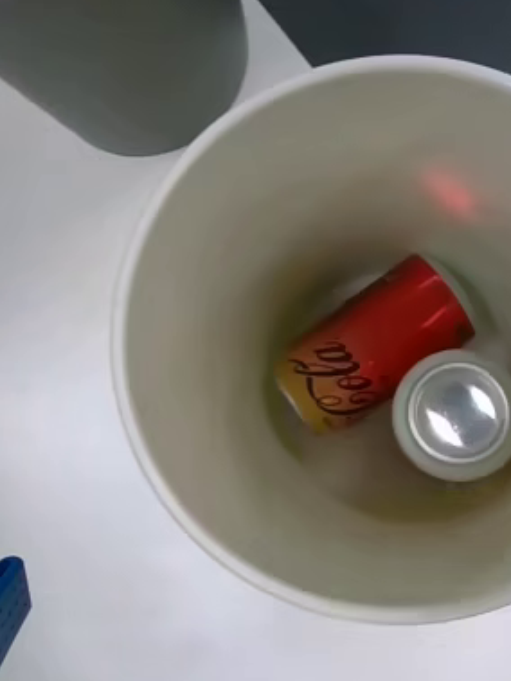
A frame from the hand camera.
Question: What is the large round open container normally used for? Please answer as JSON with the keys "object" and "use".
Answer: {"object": "bin", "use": "holding rubbish or items to be recycled"}

Question: How far away from the viewer does the spot at pixel (382, 586) sit? Measure in meters. Digits only.
Answer: 0.266

Question: What distance is the point @ (454, 408) from the camera at? Measure in meters. Digits only.
Answer: 0.348

Question: Okay, the point @ (322, 175) versus the spot at pixel (306, 99): which one's closer to the camera?
Answer: spot at pixel (306, 99)

Question: Could you estimate how far the spot at pixel (312, 521) is from the camera? Measure in meters. Digits only.
Answer: 0.353

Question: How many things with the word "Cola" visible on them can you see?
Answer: Just one item shows the word "Cola".

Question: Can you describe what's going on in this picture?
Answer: The camera looks down into a pale round bin standing on a white surface. At the bottom lie a red and gold cola can on its side and a pale cylindrical item with a shiny silver end facing up. Part of a grey rounded object shows at the top left, and a bit of something blue pokes in at the lower left edge.

